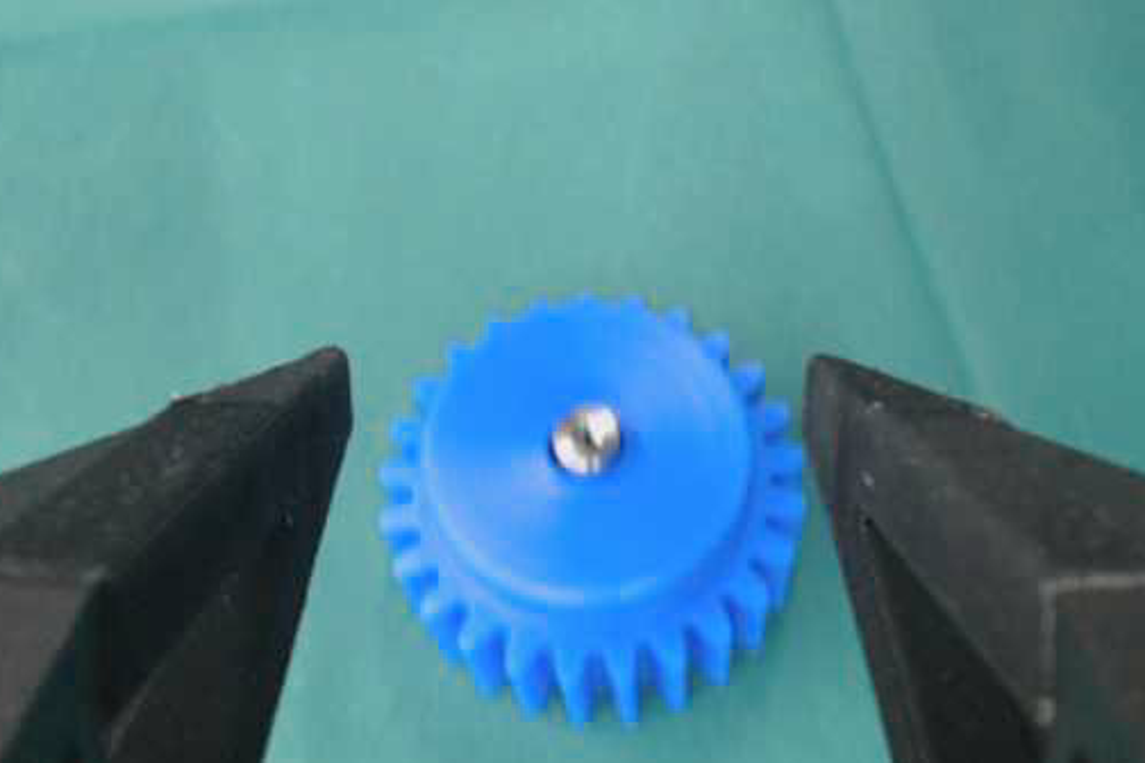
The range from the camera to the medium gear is 10.1 inches.
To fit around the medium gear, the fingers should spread 3.0 inches.
